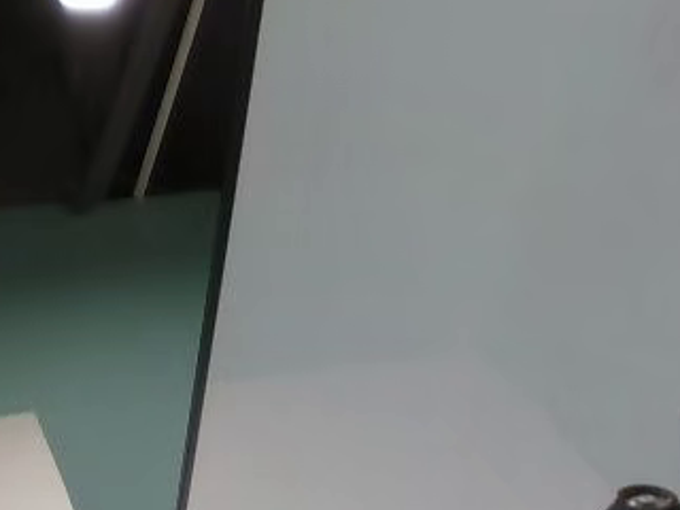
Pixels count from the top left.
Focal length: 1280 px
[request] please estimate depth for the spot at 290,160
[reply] Approximately 65.0 centimeters.
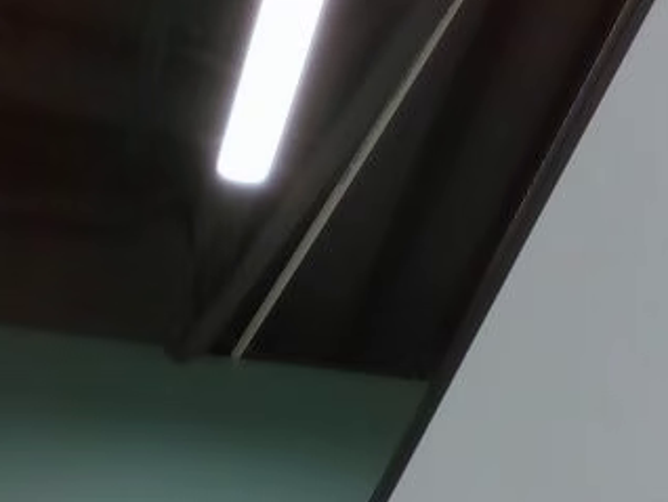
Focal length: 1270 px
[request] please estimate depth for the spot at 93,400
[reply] Approximately 232.8 centimeters.
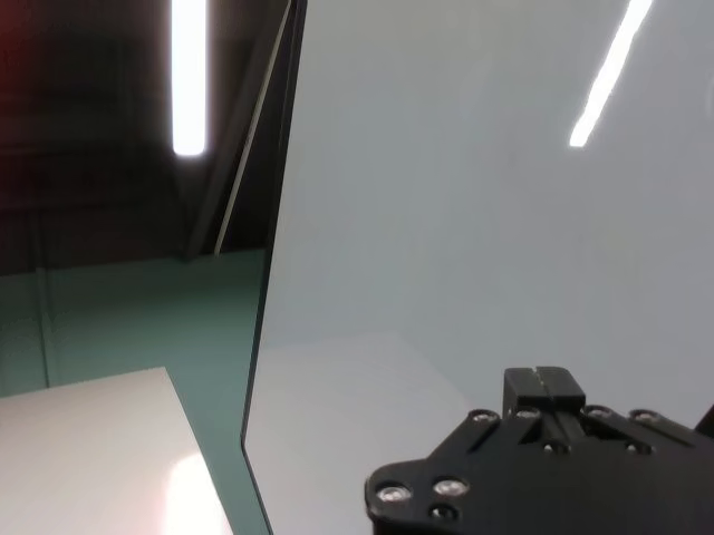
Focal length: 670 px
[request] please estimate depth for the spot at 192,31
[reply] Approximately 179.7 centimeters.
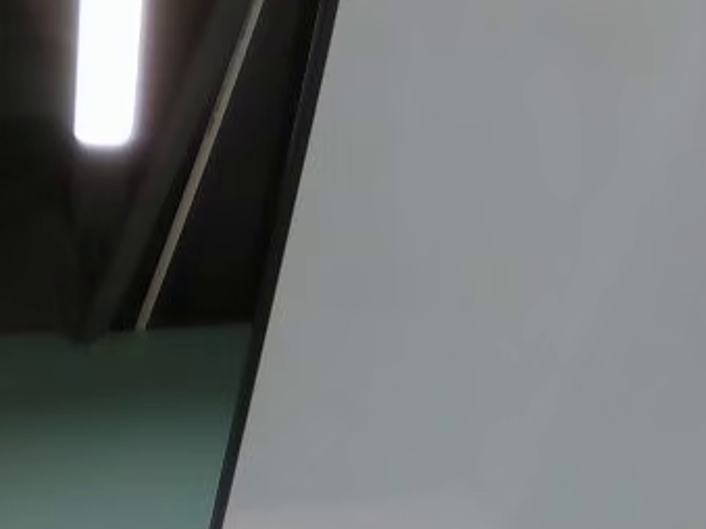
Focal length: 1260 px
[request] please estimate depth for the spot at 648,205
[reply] Approximately 39.1 centimeters.
